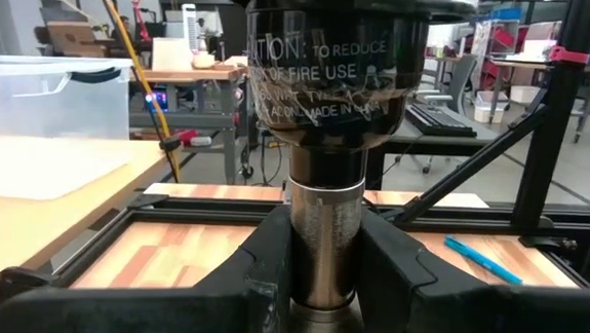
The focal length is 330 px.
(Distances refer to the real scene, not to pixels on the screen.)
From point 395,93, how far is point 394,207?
0.689m

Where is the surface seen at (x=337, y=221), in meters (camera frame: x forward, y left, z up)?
(0.087, -0.011, -0.014)

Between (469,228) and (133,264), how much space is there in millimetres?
632

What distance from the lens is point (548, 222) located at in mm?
685

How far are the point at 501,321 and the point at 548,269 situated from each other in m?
0.683

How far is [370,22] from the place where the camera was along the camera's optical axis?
0.229ft

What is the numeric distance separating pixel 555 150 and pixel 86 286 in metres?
0.819

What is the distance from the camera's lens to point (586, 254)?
2.222 ft

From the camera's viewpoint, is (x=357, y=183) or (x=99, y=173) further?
(x=99, y=173)

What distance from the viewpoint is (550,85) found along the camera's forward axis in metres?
0.577

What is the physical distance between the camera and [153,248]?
57.3cm

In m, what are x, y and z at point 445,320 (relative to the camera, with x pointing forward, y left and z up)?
(0.052, -0.024, -0.024)

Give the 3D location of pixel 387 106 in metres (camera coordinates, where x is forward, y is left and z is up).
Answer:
(0.078, -0.022, 0.014)

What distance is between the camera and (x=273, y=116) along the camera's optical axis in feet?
0.263

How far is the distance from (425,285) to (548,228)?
78.9 cm

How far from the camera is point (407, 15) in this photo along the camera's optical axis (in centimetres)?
7.1

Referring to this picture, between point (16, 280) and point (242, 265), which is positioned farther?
point (16, 280)

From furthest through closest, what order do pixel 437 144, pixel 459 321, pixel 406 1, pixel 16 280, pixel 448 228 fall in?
1. pixel 437 144
2. pixel 448 228
3. pixel 16 280
4. pixel 406 1
5. pixel 459 321

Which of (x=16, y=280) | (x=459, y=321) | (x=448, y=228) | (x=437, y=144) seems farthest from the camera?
(x=437, y=144)

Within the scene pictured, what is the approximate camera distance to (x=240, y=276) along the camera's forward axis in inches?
2.44

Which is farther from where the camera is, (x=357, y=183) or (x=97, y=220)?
(x=97, y=220)

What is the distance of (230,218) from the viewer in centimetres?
66.1

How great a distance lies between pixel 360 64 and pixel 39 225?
72.8 centimetres
